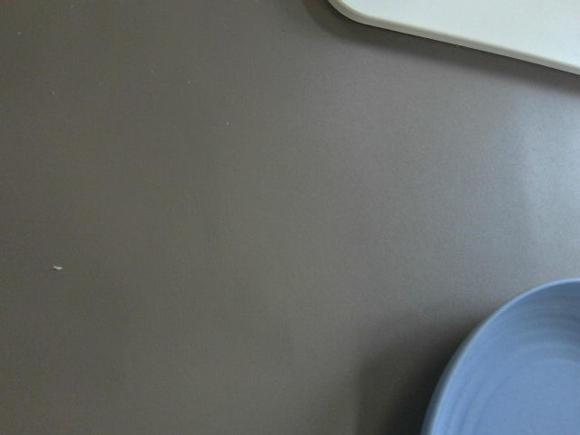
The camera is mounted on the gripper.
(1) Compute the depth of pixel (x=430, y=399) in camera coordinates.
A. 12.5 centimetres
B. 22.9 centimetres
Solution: B
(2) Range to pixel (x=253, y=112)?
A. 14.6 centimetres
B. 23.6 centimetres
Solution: B
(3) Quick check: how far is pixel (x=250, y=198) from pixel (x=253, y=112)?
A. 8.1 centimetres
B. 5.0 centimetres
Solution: B
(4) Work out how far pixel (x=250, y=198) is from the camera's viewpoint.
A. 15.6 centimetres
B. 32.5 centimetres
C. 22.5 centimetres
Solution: C
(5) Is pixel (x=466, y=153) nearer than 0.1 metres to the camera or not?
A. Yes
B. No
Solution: B
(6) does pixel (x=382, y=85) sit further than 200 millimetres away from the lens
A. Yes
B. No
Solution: A
